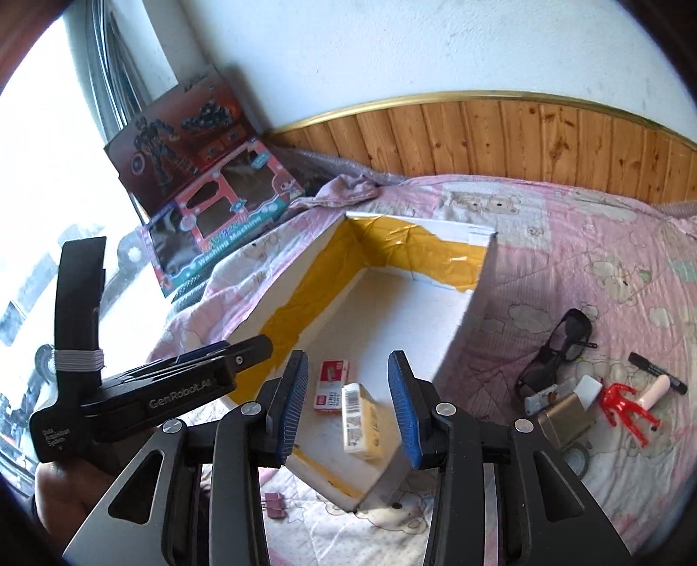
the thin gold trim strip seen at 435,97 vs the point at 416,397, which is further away thin gold trim strip seen at 435,97
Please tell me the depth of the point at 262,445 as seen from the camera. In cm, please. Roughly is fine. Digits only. 6
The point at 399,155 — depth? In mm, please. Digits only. 634
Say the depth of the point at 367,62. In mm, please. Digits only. 470
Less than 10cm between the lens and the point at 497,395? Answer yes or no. no
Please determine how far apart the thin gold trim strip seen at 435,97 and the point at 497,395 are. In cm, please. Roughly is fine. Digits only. 59
